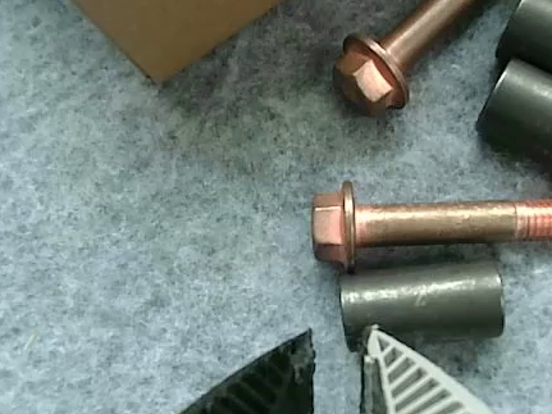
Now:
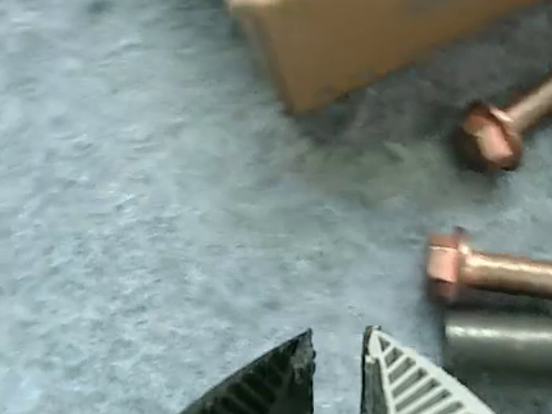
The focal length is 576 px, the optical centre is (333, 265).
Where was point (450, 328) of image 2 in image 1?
[344, 296]
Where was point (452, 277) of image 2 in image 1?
[341, 238]
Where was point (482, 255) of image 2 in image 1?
[372, 209]
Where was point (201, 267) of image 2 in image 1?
[75, 273]
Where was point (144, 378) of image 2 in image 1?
[30, 409]
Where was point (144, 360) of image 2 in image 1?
[27, 389]
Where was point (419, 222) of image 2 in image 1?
[306, 182]
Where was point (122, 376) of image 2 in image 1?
[5, 411]
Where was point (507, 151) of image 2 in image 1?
[389, 88]
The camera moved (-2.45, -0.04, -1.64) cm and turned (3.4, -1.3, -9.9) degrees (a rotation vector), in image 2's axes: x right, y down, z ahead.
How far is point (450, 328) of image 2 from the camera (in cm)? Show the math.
Match in image 1: (344, 296)
Lens distortion: small
Without the rotation = (344, 296) rotated by (-3.4, 1.3, 9.9) degrees = (349, 333)
Shift in x = 349 - 450 = -101 px
Pixels from centre = 349 - 333 = 16 px
Depth = (focal length · move right - pixels from centre · move ahead) / shift = (576 · (-2.45) - 16 · (-1.64)) / (-101) = (-1411.2 - (-26.24)) / (-101) = -1384.96 / (-101) = 13.7 cm
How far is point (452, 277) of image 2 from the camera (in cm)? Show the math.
Match in image 1: (341, 238)
Lens distortion: small
Without the rotation = (341, 238) rotated by (-3.4, 1.3, 9.9) degrees = (356, 275)
Shift in x = 356 - 452 = -96 px
Pixels from centre = 356 - 333 = 23 px
Depth = (focal length · move right - pixels from centre · move ahead) / shift = (576 · (-2.45) - 23 · (-1.64)) / (-96) = (-1411.2 - (-37.72)) / (-96) = -1373.48 / (-96) = 14.3 cm
